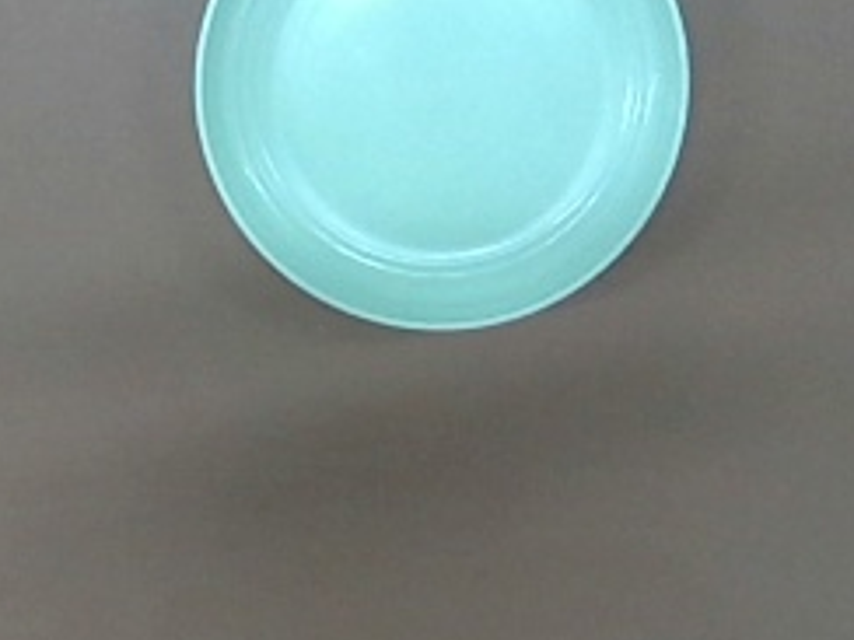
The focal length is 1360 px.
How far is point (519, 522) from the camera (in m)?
0.600
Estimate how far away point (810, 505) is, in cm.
59.3
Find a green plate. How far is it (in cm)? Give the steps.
Pixel: (442, 43)
Opposite edges: (197, 83), (687, 83)
Apparent span = 687 - 197 = 490 px
Physical span: about 19.6 cm
Distance = focal length * physical span / apparent span = 1360 * 19.6 / 490 = 54.4 cm
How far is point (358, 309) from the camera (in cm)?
56.4
